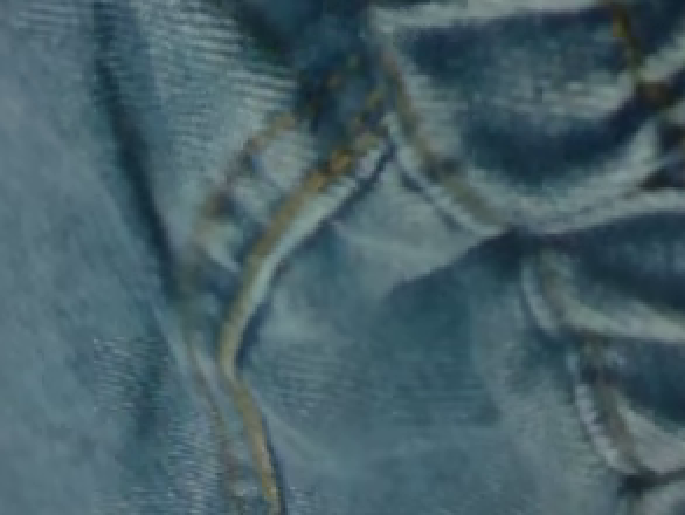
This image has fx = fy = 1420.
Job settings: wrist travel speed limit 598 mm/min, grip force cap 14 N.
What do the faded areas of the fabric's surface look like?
They have fine, pale streaks running across the weave.

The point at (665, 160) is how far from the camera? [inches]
The picture puts the point at (665, 160) at a depth of 6 in.

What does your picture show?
It shows a close-up of worn blue denim-like fabric with curved, tan-stitched seams and bunched folds.

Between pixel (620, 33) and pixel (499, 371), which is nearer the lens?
Of pixel (499, 371) and pixel (620, 33), the lower depth value goes to pixel (620, 33).

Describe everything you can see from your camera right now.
Blue denim-like fabric fills the whole view, slightly blurry and faded in places. A curved seam with tan-gold stitching runs down the left-centre, and thick, bunched folds with pale edges and dark hollows lie to the right.

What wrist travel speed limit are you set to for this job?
598 mm/min

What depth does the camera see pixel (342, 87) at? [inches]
The depth of pixel (342, 87) is 6 in.

